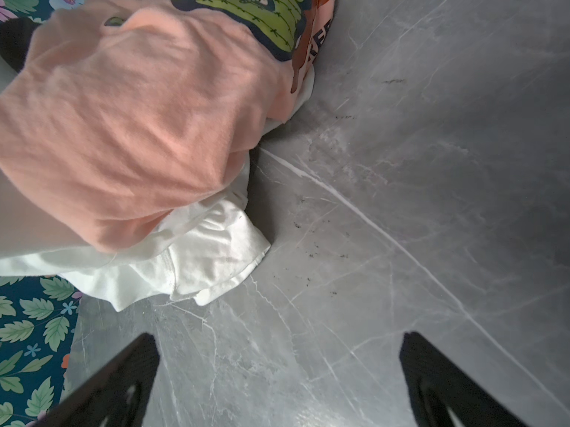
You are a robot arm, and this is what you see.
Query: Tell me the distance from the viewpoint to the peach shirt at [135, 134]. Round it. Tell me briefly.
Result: About 13 cm.
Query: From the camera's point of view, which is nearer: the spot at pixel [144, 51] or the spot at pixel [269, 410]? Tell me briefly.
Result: Should be the spot at pixel [144, 51].
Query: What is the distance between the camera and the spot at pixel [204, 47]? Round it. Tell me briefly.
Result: Roughly 15 cm.
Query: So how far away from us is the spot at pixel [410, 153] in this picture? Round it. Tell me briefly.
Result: It's roughly 18 cm from the lens.
